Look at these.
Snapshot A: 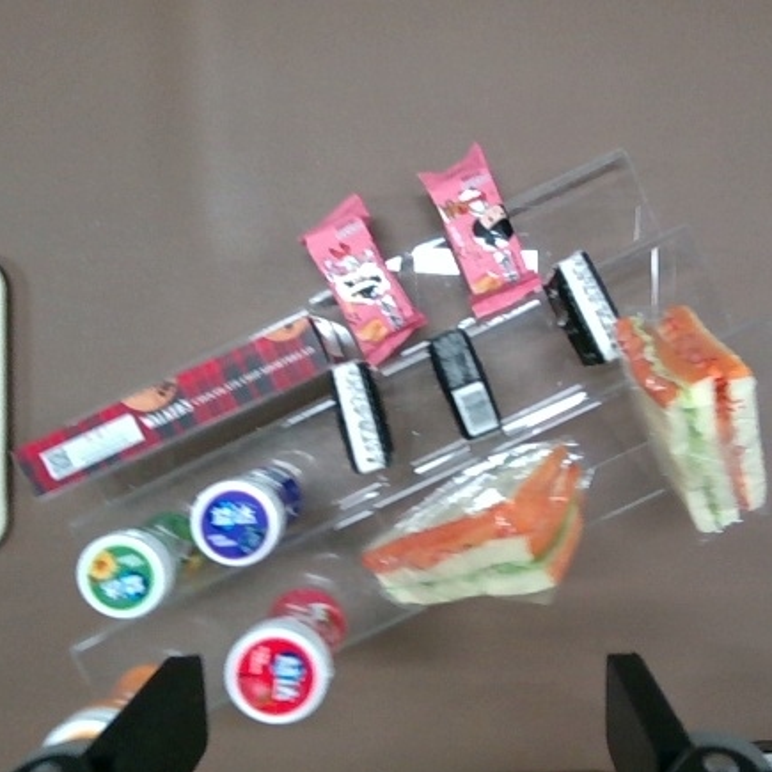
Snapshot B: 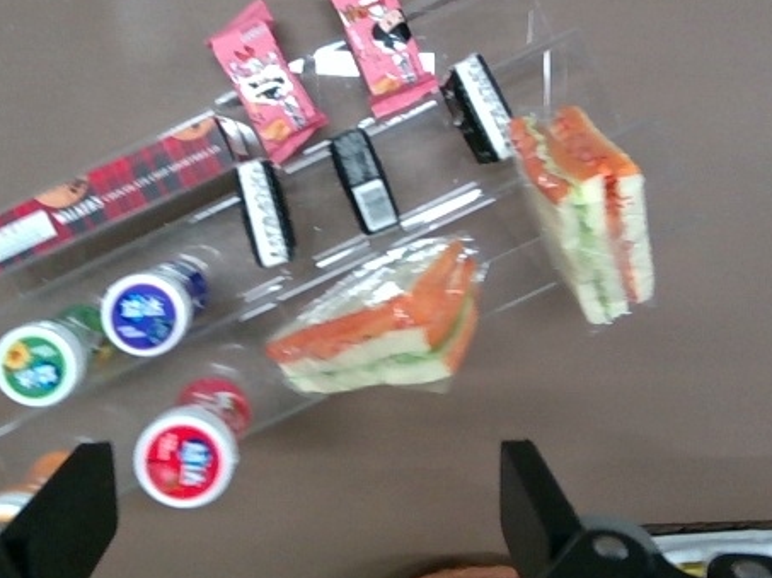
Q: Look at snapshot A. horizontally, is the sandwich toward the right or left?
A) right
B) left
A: A
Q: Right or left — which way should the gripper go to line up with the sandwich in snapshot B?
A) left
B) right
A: B
